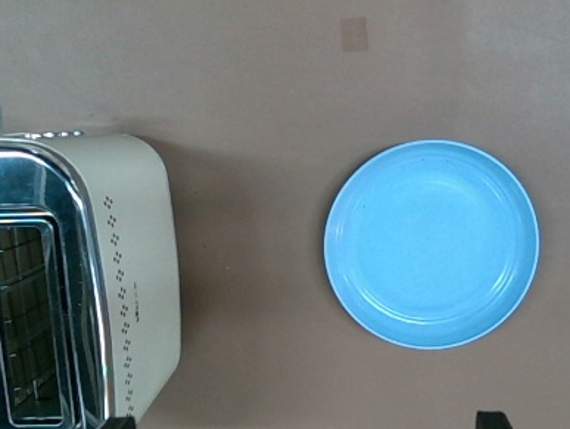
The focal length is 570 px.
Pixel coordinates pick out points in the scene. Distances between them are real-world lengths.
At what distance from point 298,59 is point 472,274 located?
0.259 metres

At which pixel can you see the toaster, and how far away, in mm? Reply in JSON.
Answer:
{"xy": [93, 279], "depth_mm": 388}

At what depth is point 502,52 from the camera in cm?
50.0

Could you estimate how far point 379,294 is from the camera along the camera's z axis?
1.781 feet

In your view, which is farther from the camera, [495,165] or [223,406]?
[223,406]

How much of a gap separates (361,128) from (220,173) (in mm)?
139

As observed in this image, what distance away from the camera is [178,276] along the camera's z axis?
1.869 ft

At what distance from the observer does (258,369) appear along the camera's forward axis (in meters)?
0.578

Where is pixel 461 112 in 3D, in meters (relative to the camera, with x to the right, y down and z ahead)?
(0.163, -0.094, 0.513)

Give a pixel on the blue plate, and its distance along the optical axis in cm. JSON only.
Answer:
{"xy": [432, 245], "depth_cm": 53.0}

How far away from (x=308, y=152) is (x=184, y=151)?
0.116m

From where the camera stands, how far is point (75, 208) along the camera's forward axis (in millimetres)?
378

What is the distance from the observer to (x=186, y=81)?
1.761 ft

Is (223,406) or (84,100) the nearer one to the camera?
(84,100)

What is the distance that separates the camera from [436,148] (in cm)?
50.5

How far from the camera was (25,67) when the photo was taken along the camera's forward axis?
551mm

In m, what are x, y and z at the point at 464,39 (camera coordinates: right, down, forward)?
(0.163, -0.159, 0.502)

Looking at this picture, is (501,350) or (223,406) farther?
(223,406)

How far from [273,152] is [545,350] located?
1.085 ft
